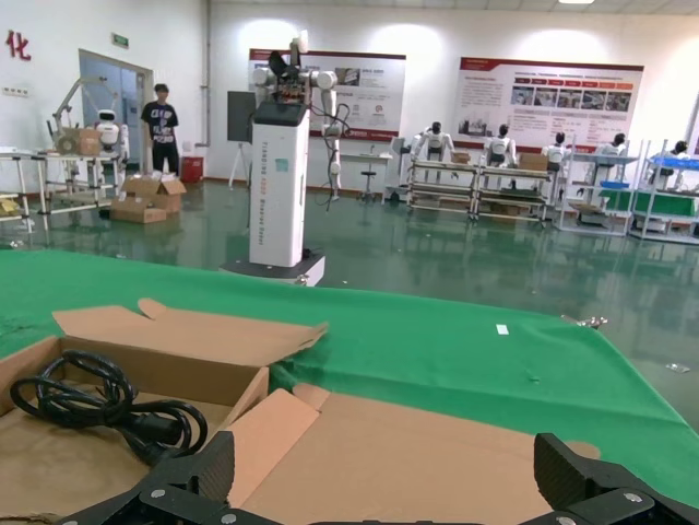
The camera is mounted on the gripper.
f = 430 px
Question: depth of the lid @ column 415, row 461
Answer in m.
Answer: Around 0.38 m.

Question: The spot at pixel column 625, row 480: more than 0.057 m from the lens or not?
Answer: Yes.

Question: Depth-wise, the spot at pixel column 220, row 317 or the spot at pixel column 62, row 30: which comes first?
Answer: The spot at pixel column 220, row 317, it seems.

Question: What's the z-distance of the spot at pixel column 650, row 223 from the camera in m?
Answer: Looks like 5.43 m.

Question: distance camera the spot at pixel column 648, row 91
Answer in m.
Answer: That's 5.87 m.

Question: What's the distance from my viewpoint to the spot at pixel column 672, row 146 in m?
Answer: I'd estimate 5.77 m.

